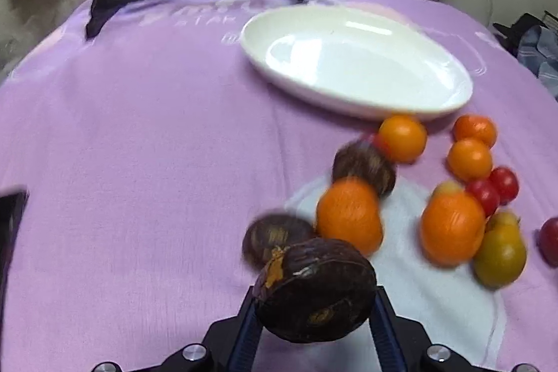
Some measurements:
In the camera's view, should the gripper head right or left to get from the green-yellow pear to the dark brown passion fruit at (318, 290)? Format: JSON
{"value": "left"}
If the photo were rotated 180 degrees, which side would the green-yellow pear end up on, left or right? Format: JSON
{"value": "left"}
